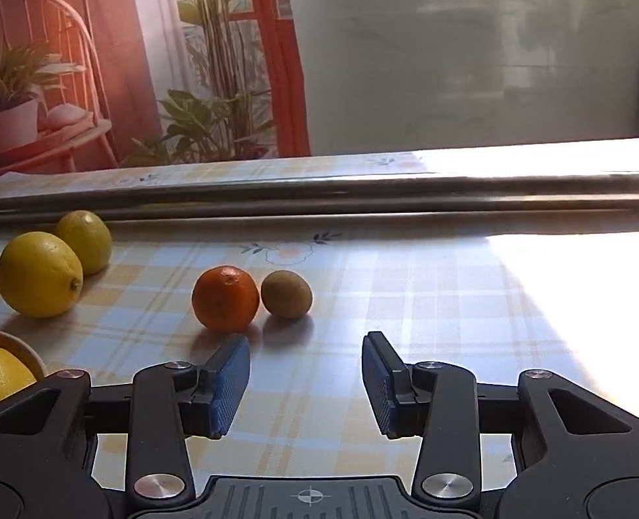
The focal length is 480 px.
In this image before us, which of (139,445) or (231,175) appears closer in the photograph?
(139,445)

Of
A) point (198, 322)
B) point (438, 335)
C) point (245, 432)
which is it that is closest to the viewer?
point (245, 432)

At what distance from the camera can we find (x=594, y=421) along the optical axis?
73mm

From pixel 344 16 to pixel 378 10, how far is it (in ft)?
0.321

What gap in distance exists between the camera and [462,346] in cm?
22.6

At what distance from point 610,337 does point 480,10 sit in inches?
48.93

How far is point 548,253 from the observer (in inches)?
10.99

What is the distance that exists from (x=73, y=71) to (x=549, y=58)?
123.3 cm

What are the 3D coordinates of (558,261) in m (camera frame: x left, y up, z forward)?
(-0.144, -0.003, 0.271)

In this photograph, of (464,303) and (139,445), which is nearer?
(139,445)

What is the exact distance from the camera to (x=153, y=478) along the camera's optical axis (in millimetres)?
60

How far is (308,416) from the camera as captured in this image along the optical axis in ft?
0.674

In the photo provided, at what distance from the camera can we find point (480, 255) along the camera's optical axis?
0.291 m

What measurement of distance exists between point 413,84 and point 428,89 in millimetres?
46

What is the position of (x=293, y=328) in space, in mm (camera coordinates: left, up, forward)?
(14, -37, 258)

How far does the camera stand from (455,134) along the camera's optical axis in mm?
1380

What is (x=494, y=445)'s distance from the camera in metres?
0.173

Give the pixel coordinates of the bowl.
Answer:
[16,348]
